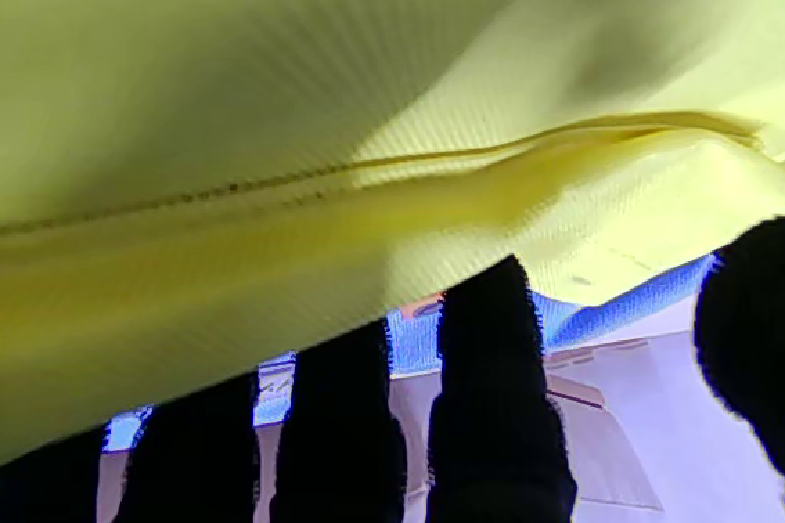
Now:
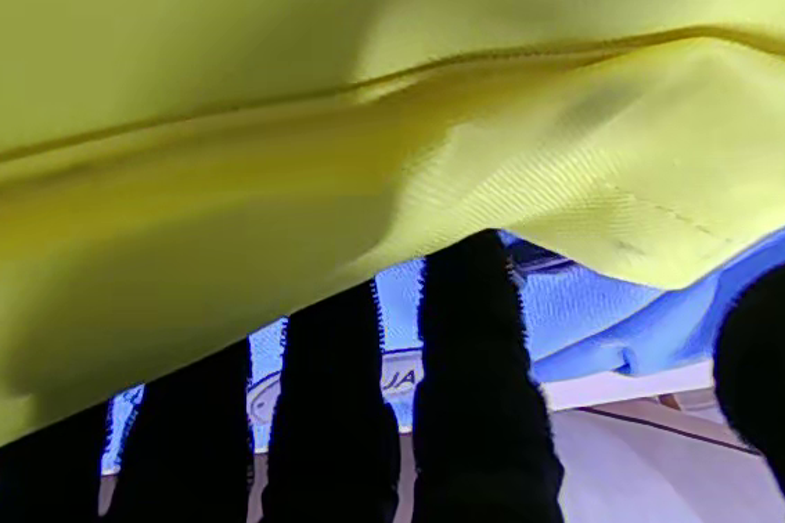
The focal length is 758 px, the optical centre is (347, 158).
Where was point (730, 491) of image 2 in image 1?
[581, 439]
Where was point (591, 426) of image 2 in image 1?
hidden
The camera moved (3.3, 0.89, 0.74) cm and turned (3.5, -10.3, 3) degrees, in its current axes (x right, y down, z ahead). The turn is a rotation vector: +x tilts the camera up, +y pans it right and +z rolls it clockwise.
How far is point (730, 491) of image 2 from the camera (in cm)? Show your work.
Same point in image 1: (581, 439)
Lens distortion: small
With the camera's turn undone = (581, 439) rotated by (-3.5, 10.3, -3) degrees = (767, 500)
Shift in x = 767 − 730 = 37 px
Pixels from centre = 767 − 347 = 420 px
Depth = (focal length × move right − pixels from centre × move ahead) ÷ shift = (758 × 3.3 − 420 × 0.74) ÷ 37 = (2501.4 − 310.8) ÷ 37 = 2190.6 ÷ 37 = 59.2 cm
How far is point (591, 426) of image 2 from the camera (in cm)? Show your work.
Same point in image 1: hidden, so can't triangulate
Estimated depth ≈ 57.4 cm
